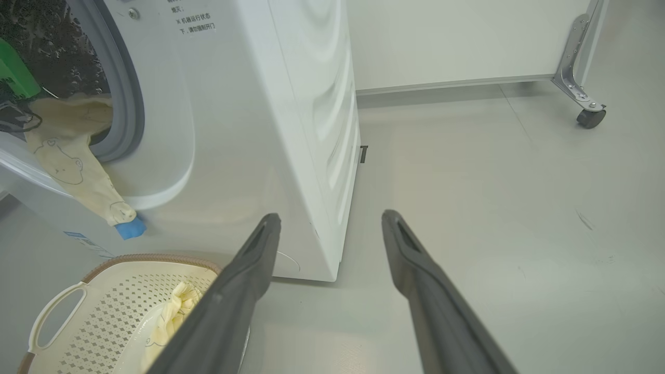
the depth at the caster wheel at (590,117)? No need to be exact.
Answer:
I'd say 64 cm.
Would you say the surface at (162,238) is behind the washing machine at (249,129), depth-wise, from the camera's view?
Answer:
Yes.
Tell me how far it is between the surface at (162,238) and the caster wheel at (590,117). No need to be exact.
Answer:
102 cm or so.
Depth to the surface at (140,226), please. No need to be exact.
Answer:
39 cm.
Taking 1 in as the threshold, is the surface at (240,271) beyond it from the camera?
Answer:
Yes.
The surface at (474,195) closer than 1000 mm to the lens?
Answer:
Yes.
